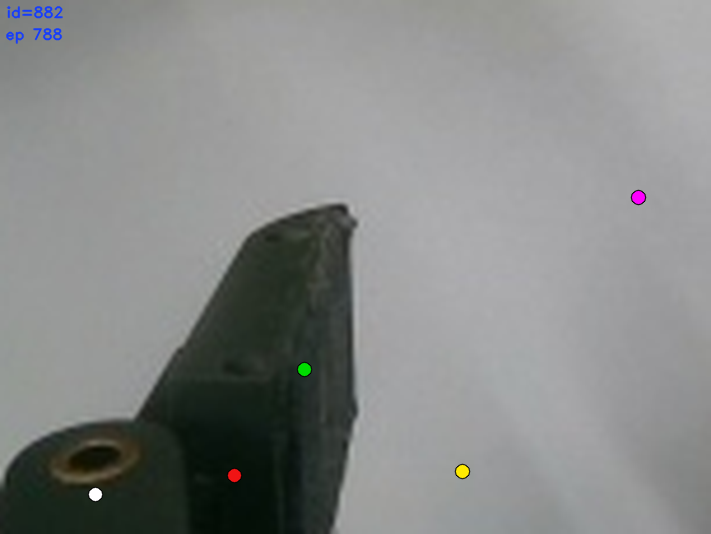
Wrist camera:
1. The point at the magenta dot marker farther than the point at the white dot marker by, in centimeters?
14.0 cm
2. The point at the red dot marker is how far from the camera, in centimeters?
7.6 cm
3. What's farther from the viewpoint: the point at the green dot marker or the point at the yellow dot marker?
the point at the yellow dot marker
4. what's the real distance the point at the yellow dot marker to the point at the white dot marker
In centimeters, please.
12.4 cm
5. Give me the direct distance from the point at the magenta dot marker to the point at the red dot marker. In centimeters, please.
15.2 cm
